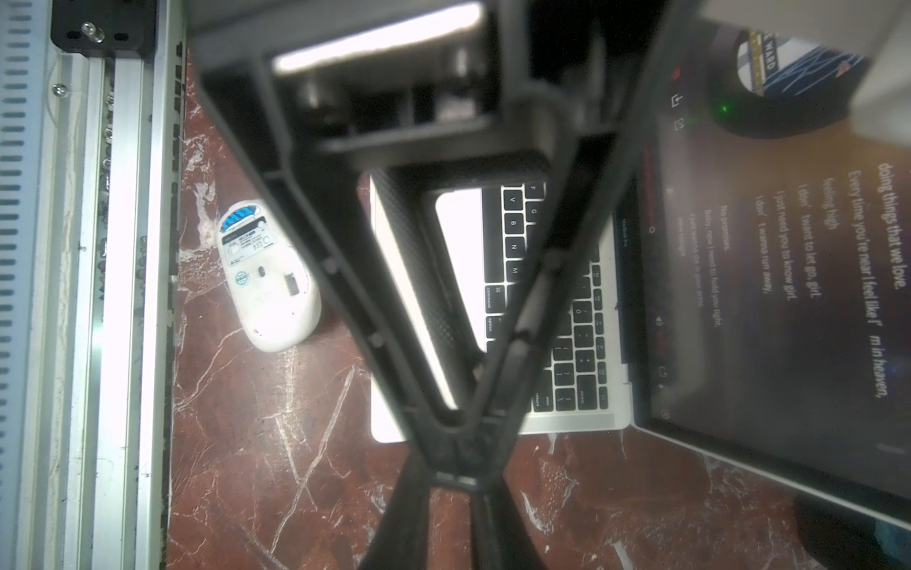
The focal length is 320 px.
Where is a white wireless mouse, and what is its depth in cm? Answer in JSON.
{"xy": [273, 289], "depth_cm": 23.1}
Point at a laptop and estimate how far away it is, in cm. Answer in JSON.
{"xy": [745, 288], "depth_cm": 19.6}
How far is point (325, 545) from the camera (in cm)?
25.2
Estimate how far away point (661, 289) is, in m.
0.244
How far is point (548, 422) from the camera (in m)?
0.261
